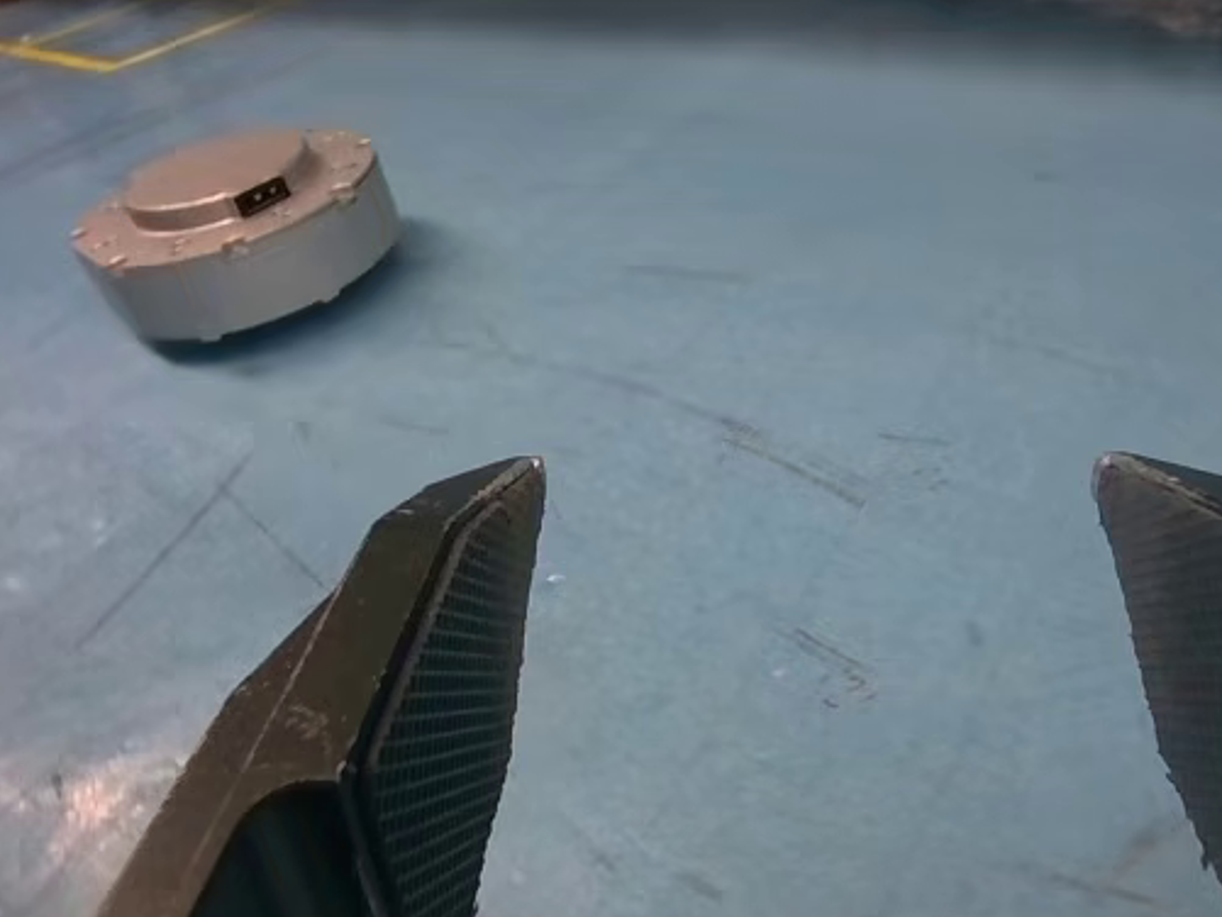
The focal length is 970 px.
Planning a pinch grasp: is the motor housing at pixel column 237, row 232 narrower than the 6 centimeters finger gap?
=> no
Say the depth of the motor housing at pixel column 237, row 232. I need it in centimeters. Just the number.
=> 27.5
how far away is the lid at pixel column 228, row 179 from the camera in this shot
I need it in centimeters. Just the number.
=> 28.6
